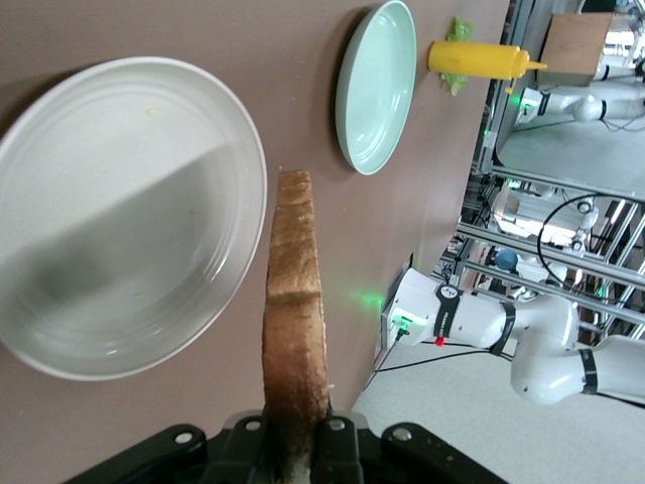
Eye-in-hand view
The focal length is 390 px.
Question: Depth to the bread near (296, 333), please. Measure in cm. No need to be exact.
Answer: 11 cm

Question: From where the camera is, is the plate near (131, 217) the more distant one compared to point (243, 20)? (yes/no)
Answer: no

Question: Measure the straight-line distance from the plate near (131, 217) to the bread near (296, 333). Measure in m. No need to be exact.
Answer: 0.18 m

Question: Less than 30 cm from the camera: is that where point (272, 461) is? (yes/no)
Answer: yes

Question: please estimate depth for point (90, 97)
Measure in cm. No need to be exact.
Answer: 20 cm

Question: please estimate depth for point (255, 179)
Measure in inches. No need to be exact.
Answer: 13 in

